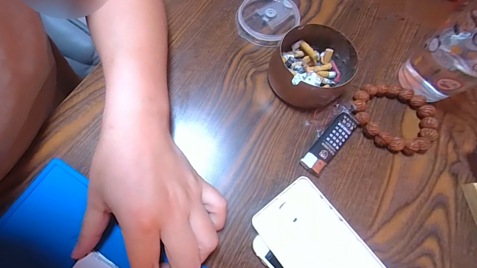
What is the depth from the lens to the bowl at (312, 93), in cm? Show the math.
Edge pixels: (268, 64), (358, 63)
True size parallel to the image plane ≈ 10.4 cm
Apparent size = √((358 − 268)² + (64 − 63)²) = 90 px
Focal length ≈ 260 px
Depth = focal length × true size ÷ apparent size = 260 × 10.4 ÷ 90 = 30.0 cm
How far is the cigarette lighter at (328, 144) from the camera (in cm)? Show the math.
Edge pixels: (352, 115), (307, 170)
True size parallel to the image plane ≈ 7.8 cm
Apparent size = √((352 − 307)² + (170 − 115)²) = 71 px
Depth = focal length × true size ÷ apparent size = 260 × 7.8 ÷ 71 = 28.6 cm
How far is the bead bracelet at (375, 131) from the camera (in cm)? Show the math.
Edge pixels: (356, 119), (437, 119)
True size parallel to the image plane ≈ 9.2 cm
Apparent size = 437 − 356 = 81 px
Depth = focal length × true size ÷ apparent size = 260 × 9.2 ÷ 81 = 29.5 cm
